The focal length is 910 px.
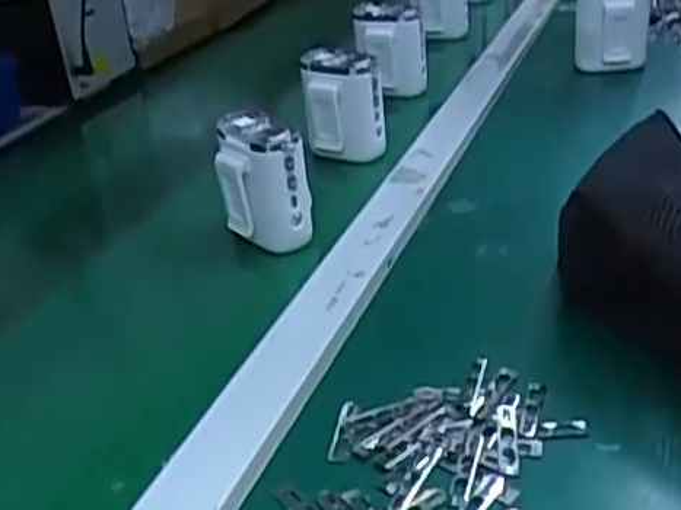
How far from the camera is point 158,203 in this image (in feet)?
3.47

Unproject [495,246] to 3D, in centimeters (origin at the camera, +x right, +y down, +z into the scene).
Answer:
(10.2, -0.5, 59.8)

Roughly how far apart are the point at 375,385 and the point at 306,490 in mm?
127

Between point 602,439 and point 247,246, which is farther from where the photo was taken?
point 247,246

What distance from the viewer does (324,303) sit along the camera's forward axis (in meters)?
0.55

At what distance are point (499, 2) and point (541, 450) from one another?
92.2 cm

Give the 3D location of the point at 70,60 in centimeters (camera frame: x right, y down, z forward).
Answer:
(-27.5, -19.9, 93.5)

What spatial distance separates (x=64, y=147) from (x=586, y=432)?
0.69m

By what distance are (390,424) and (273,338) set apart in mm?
101

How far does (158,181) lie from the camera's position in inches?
42.11

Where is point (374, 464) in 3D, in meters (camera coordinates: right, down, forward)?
(0.015, 0.096, 0.420)

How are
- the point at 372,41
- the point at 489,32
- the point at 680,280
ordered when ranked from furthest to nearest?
the point at 489,32 > the point at 372,41 > the point at 680,280

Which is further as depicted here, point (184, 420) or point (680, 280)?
point (184, 420)

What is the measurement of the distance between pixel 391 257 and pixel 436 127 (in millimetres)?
206

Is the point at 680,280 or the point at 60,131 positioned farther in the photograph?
the point at 60,131

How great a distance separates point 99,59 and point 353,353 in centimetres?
57.1

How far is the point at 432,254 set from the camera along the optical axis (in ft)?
1.99

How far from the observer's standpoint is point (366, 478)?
0.41 metres

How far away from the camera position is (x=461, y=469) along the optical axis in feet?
1.34

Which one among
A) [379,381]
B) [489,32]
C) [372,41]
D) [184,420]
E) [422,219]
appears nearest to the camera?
[379,381]

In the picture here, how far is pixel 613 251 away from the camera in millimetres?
469

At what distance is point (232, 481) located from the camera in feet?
1.35

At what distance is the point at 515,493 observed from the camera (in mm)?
395
